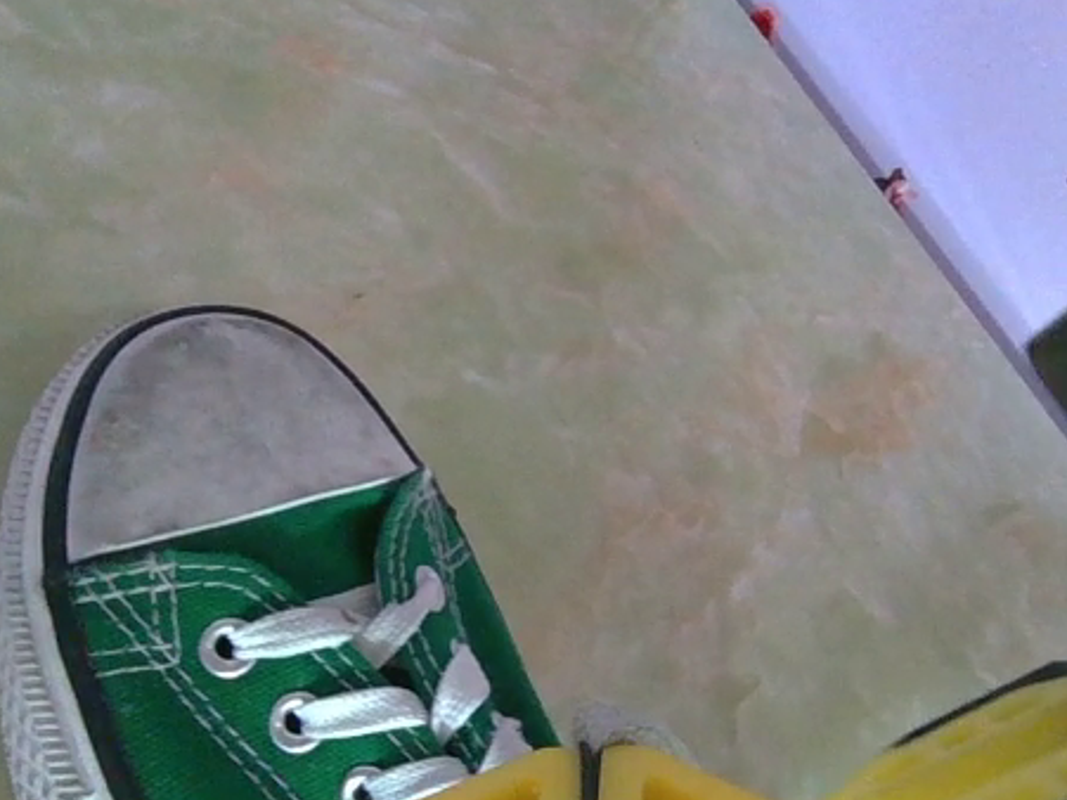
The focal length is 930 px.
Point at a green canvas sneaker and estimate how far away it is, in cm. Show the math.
Pixel: (256, 654)
Endpoints: (5, 738), (430, 476)
Apparent size = √((430 - 5)² + (738 - 476)²) = 499 px
True size ≈ 8.5 cm
Depth = focal length × true size / apparent size = 930 × 8.5 / 499 = 15.8 cm
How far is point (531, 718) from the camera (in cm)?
18.7
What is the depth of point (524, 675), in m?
0.19
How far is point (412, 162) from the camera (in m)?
0.32
